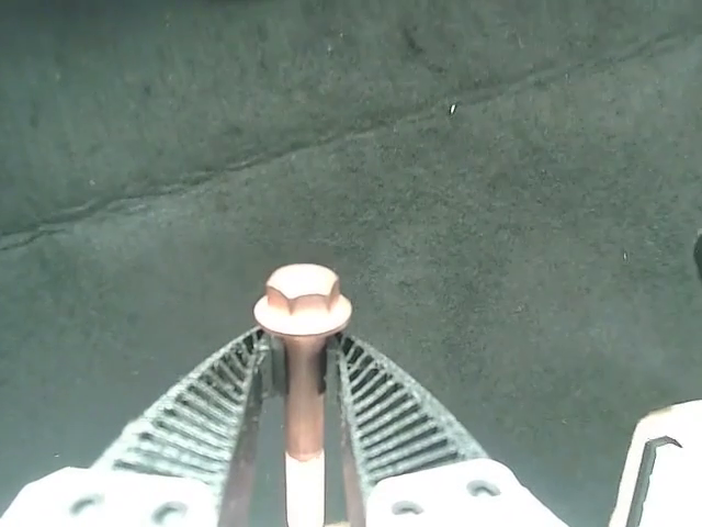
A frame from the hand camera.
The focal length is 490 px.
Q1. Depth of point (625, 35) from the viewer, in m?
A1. 0.300 meters

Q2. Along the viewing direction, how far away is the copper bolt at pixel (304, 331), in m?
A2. 0.118 meters

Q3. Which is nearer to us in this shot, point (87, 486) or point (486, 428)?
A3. point (87, 486)

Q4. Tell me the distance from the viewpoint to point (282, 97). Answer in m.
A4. 0.289 meters

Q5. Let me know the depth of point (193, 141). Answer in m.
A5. 0.284 meters

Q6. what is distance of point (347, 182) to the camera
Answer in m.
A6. 0.284 meters

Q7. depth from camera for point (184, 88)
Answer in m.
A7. 0.287 meters

